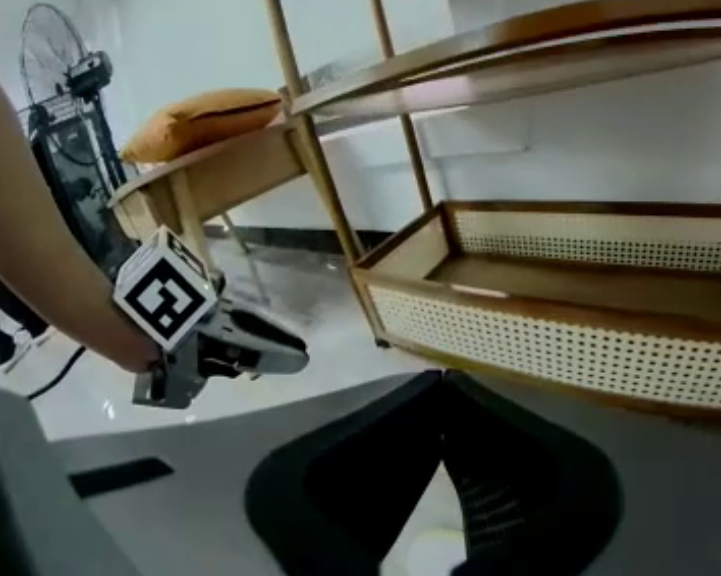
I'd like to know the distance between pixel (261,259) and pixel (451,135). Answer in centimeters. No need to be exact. 105 cm
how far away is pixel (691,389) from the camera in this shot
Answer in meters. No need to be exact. 0.21 m
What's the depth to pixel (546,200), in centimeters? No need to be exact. 51 cm
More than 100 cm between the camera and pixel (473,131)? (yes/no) No
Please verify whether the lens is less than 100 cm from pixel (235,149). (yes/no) Yes
